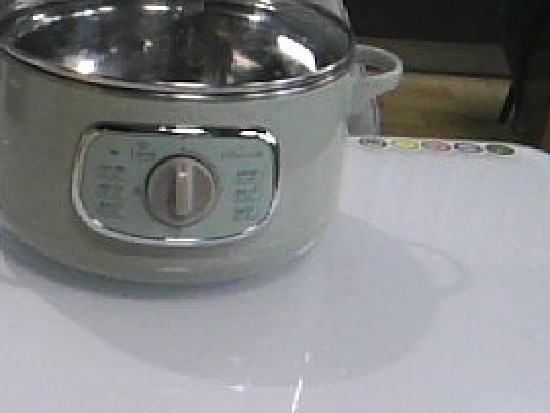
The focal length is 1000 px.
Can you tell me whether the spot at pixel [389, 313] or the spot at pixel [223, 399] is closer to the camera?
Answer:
the spot at pixel [223, 399]
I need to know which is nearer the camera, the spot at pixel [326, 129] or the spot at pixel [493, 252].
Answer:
the spot at pixel [326, 129]
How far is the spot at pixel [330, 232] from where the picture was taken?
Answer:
0.745 m
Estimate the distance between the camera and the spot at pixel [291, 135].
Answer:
0.603 m
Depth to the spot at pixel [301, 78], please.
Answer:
0.596 m
